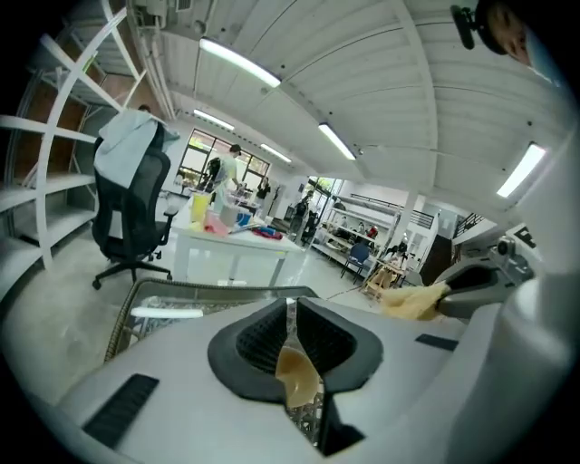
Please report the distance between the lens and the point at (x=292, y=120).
Roughly 8ft.
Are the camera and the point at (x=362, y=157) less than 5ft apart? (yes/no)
No.
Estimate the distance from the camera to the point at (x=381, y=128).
Roughly 6ft.
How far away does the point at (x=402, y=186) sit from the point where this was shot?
Roughly 10ft.
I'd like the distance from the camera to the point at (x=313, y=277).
Roughly 8ft.
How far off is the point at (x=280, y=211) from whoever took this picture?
Roughly 18ft.
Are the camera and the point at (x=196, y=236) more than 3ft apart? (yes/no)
No.
